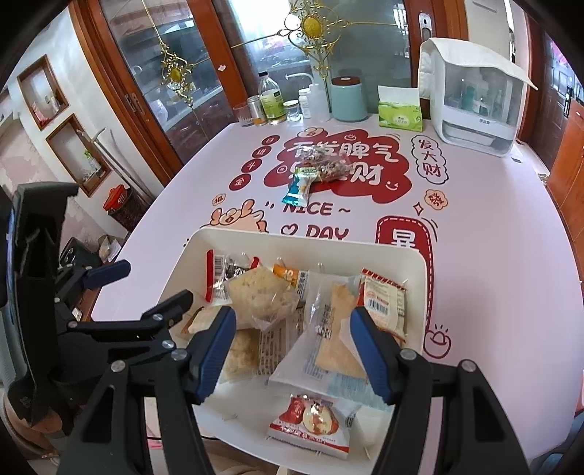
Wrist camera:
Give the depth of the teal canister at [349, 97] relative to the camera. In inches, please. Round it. 20 inches.
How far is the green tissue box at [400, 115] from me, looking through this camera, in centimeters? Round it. 47 centimeters.
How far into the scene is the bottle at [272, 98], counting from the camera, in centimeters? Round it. 60 centimeters.
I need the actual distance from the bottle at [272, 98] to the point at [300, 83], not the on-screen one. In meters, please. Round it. 0.12 meters.
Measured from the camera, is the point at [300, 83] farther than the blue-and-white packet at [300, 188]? Yes.
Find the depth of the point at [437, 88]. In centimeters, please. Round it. 36 centimeters.
